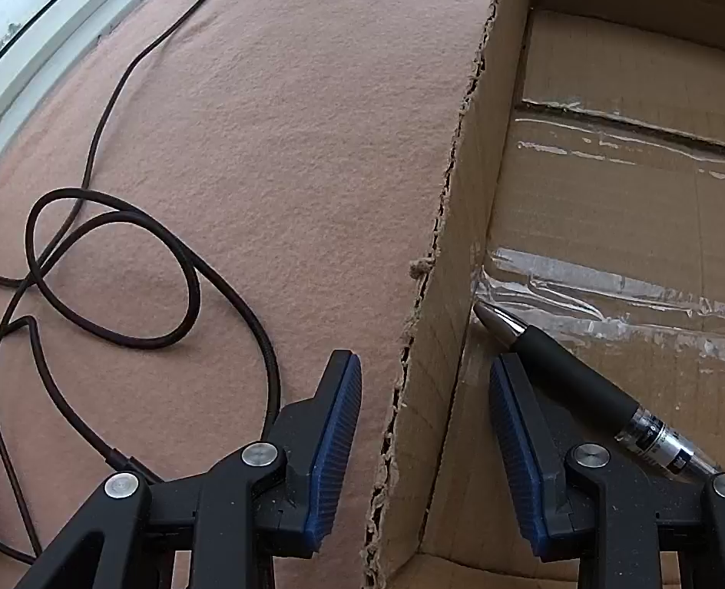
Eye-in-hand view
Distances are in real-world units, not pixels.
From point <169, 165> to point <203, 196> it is 3.0 cm.
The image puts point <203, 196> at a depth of 18.3 cm.
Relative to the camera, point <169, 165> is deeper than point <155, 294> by 2.6 cm.
